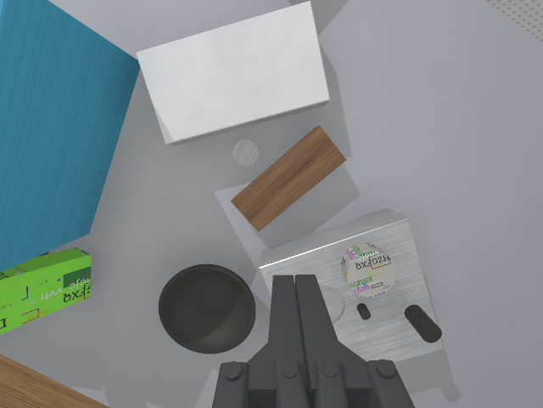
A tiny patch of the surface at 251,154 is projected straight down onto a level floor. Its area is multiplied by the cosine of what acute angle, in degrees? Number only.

0

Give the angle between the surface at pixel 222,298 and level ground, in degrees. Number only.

0

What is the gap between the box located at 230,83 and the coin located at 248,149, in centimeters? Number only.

0.9

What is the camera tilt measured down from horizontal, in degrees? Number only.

79

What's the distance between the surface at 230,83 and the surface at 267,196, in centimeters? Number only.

9.0

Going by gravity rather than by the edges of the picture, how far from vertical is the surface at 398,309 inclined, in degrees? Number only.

90

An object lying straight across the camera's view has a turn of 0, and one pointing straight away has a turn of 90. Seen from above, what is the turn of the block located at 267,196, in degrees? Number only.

40

